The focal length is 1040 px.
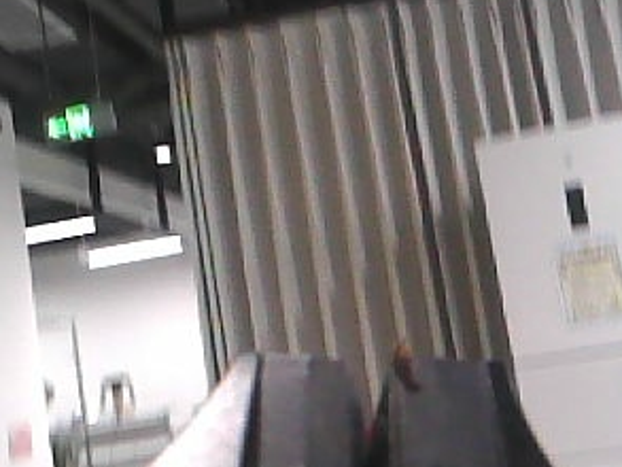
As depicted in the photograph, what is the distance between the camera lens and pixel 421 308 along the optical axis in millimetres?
4063

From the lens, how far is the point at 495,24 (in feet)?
13.408

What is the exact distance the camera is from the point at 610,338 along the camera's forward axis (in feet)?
10.585

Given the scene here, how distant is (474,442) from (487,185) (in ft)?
10.795

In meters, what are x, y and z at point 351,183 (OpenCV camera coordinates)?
(0.162, -0.200, 4.157)

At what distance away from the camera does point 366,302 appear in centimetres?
411.2

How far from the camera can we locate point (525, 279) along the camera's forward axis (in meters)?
3.292

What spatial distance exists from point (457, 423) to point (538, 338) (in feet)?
10.715

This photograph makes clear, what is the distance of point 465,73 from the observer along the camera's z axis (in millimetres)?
4099

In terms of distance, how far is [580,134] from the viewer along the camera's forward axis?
10.770 feet

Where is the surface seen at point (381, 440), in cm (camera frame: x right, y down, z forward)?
(0.7, 2.0, 10.3)

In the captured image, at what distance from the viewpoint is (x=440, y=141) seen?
4.099m

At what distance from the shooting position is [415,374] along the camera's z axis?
10.9cm

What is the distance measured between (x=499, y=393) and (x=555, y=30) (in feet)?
13.505

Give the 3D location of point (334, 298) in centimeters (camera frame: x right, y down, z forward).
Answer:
(9.4, 25.7, 414.0)
